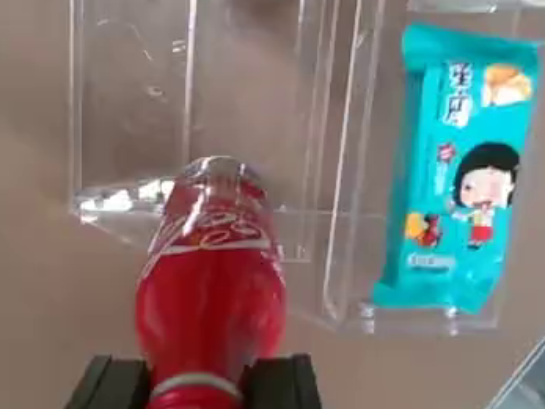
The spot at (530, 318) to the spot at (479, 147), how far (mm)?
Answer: 297 mm
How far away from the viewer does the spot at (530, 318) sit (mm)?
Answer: 496 mm
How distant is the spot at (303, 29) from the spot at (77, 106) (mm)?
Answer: 162 mm
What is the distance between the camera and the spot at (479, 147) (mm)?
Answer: 250 mm
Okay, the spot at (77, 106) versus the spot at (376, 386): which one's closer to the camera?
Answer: the spot at (77, 106)
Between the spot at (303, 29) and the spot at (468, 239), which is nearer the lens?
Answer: the spot at (468, 239)
